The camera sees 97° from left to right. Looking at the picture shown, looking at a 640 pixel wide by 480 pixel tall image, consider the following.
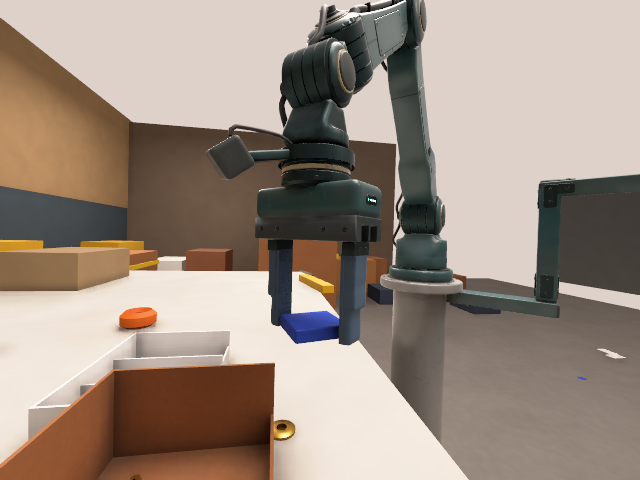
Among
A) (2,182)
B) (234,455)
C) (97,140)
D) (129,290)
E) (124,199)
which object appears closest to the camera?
(234,455)

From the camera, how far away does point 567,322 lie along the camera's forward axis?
11.746 ft

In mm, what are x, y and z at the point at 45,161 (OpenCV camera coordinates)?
(-3570, -1021, 3711)

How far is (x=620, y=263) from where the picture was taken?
233.91 inches

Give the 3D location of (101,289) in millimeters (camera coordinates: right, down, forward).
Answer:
(-831, 188, 1086)

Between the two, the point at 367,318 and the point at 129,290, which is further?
the point at 367,318

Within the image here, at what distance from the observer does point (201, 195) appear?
6.040 meters

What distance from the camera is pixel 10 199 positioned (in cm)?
324.4

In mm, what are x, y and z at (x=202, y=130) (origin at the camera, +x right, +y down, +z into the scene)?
(-2477, -2308, 6016)

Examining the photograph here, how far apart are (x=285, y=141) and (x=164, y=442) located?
12.64 inches

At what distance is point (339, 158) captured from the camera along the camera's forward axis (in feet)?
0.763

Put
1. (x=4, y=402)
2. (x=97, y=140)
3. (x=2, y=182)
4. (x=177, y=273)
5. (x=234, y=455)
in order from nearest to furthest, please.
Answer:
(x=234, y=455)
(x=4, y=402)
(x=177, y=273)
(x=2, y=182)
(x=97, y=140)

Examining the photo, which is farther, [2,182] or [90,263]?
[2,182]

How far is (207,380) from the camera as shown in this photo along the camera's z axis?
0.296 m

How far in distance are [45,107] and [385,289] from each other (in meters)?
5.192

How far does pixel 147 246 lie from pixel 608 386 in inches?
270.45

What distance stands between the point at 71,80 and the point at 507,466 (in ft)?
20.502

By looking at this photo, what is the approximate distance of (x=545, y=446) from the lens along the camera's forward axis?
140.5 centimetres

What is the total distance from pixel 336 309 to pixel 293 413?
3618mm

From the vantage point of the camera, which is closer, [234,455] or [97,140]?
[234,455]

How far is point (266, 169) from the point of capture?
6.243 m

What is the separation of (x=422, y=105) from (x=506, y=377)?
2347 mm

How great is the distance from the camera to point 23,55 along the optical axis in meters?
3.353
